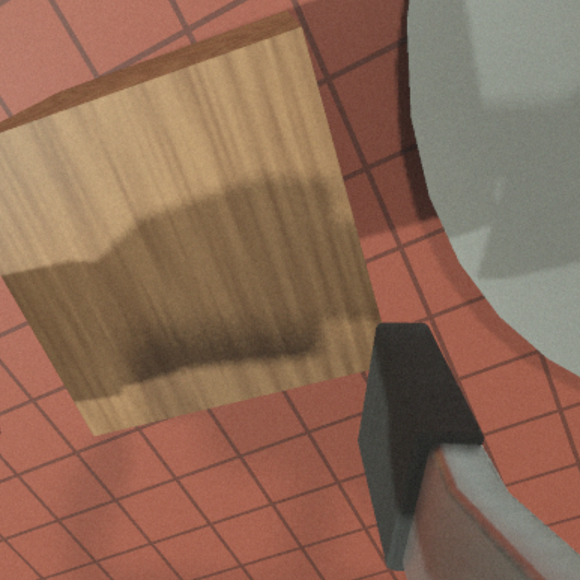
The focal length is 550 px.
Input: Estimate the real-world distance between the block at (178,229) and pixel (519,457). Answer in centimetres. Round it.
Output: 15 centimetres
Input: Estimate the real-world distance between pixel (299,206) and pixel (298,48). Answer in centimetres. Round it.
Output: 2 centimetres
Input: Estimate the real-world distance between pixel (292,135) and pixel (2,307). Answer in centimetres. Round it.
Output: 12 centimetres
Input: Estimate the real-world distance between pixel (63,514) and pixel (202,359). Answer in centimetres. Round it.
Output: 14 centimetres
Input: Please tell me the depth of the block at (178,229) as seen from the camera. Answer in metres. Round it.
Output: 0.08 metres
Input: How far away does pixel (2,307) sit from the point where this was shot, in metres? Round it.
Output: 0.16 metres
